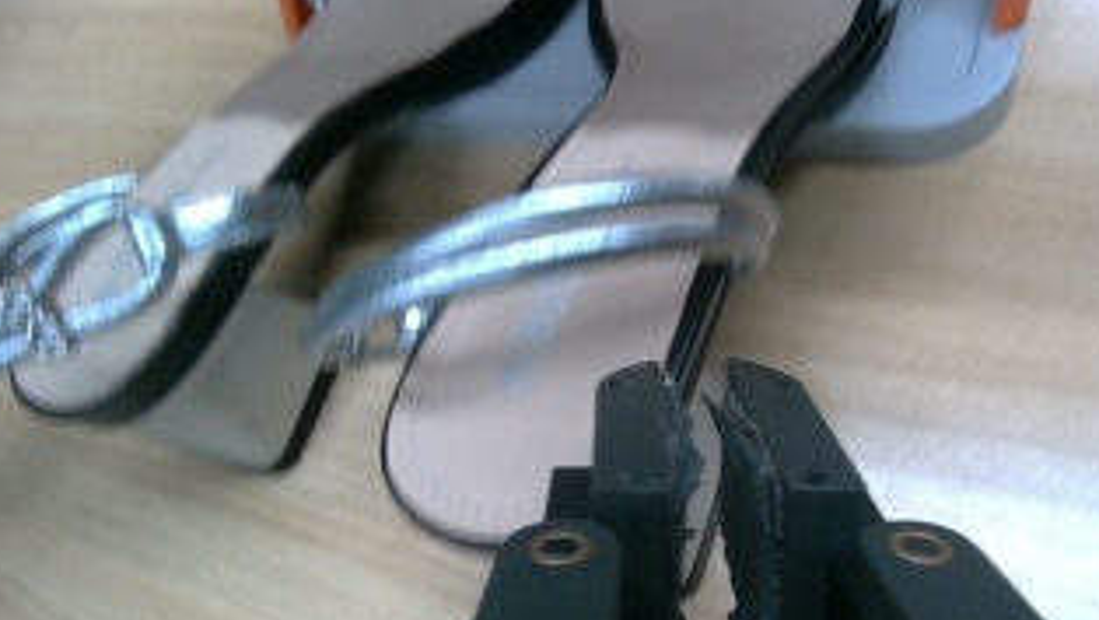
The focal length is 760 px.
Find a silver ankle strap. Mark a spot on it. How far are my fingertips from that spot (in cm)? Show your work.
Where the fingertips would meet: pixel (688, 425), depth: about 11.2 cm
Silver ankle strap: pixel (565, 225), depth: about 9.4 cm
Forward = object depth - fingertip depth = 9.4 - 11.2 = -1.8 cm
Right of the fingertips: about -1.7 cm
Down from the fingertips: about -2.6 cm
Straight-line distance = sqrt(forward^2 + right^2 + down^2) = sqrt((-1.8)^2 + (-1.7)^2 + (-2.6)^2) = 3.6 cm
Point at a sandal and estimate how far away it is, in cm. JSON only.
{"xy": [201, 359], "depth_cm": 17.6}
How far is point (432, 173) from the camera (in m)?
0.24
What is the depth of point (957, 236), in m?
0.17
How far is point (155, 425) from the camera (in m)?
0.18
